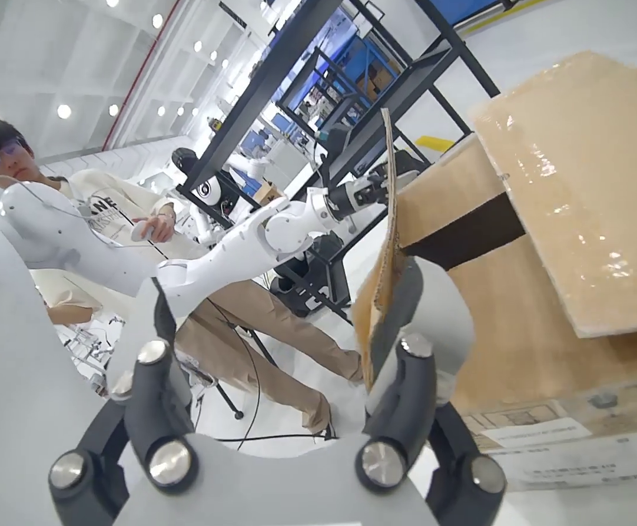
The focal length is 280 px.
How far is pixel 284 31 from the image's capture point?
2.128ft

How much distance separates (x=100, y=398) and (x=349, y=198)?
507 millimetres

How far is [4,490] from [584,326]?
1.764ft

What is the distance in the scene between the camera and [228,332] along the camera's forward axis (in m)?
0.97

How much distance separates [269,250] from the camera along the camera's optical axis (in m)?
0.53

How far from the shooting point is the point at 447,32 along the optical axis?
2.099 ft

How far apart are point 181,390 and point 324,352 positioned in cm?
113.9

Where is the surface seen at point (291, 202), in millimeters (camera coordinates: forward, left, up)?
(523, 51, 105)

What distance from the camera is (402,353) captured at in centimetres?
8.1

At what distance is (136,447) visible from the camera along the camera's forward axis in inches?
2.29

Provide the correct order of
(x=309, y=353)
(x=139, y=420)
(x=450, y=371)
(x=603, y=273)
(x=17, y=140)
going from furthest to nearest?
(x=309, y=353)
(x=17, y=140)
(x=603, y=273)
(x=450, y=371)
(x=139, y=420)

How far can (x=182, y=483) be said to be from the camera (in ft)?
0.17

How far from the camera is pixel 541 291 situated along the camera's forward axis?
0.565 ft

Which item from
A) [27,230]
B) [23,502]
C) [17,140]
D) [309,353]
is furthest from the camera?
[309,353]

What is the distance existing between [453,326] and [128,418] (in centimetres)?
8.8

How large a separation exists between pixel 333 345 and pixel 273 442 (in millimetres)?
594

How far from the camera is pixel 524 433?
0.17 m

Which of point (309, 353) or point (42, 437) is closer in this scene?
point (42, 437)

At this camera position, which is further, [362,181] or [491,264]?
[362,181]

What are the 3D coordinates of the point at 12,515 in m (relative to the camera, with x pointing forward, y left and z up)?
(0.267, 0.352, -0.294)

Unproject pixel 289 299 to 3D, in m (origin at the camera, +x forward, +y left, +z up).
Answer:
(1.642, 0.170, -0.228)

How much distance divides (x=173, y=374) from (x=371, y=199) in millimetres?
432

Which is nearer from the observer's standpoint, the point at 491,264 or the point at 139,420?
the point at 139,420
